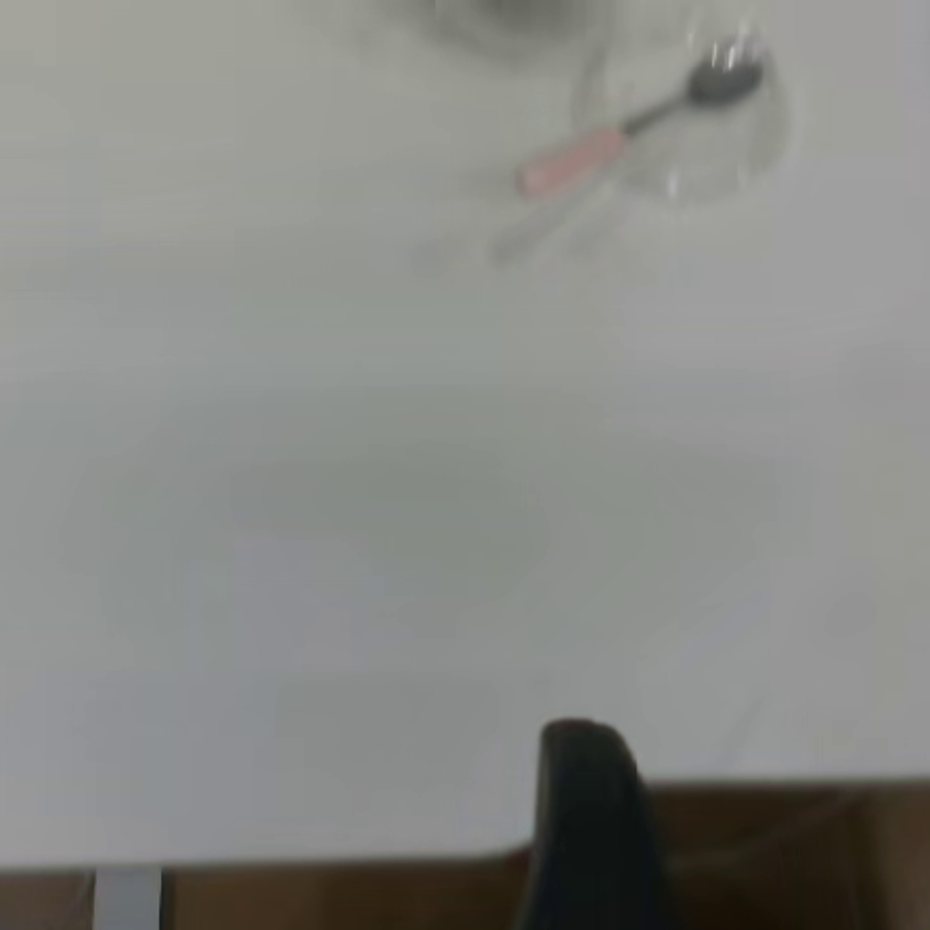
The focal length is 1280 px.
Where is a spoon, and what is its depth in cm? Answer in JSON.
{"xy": [729, 74], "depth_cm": 55.1}
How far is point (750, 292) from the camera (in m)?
0.522
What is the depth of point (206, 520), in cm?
48.9
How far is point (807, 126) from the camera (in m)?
0.547
